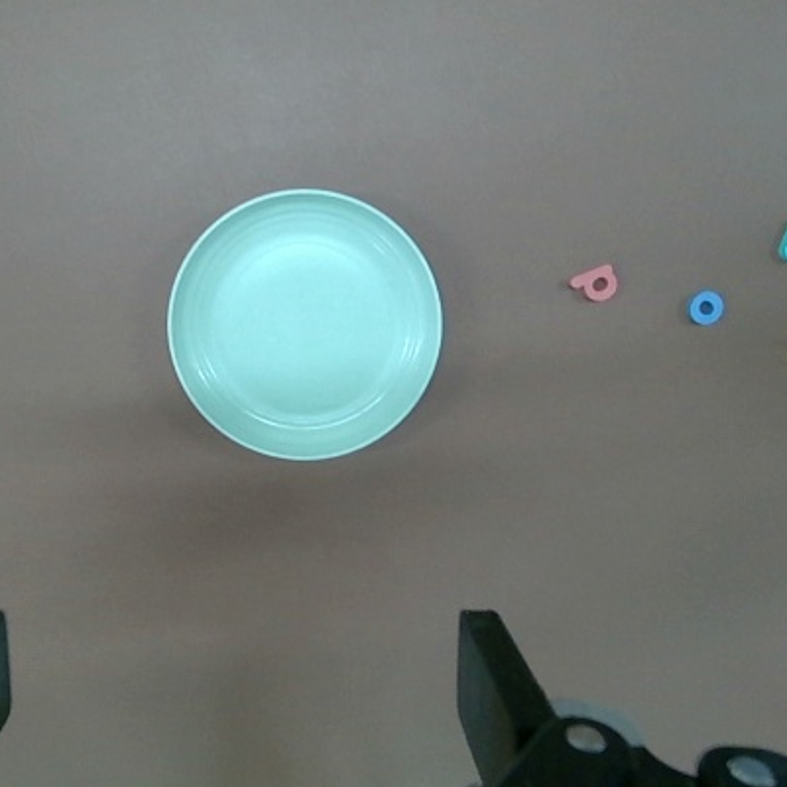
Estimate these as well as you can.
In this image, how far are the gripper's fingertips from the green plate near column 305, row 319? Roughly 41.4 centimetres.
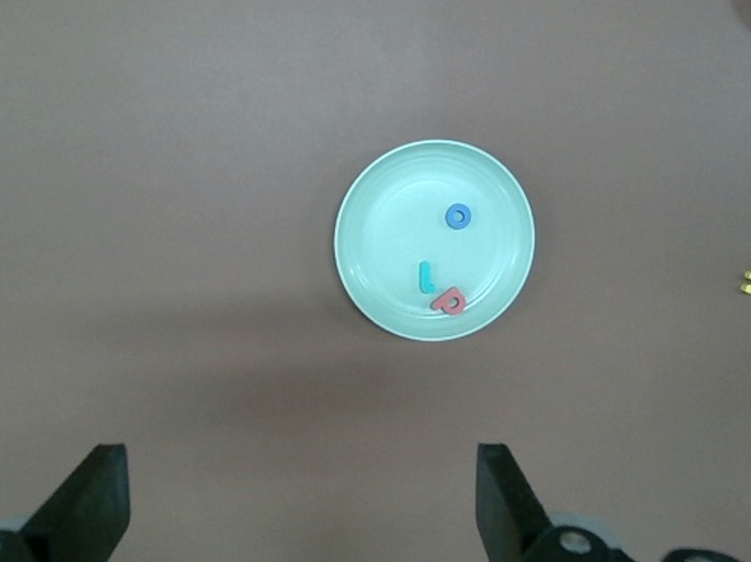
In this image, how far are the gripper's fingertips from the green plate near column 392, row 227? Roughly 43.4 centimetres.
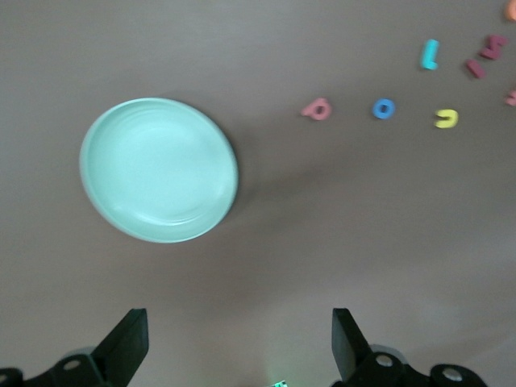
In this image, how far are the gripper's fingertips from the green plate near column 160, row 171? Roughly 30.5 centimetres.
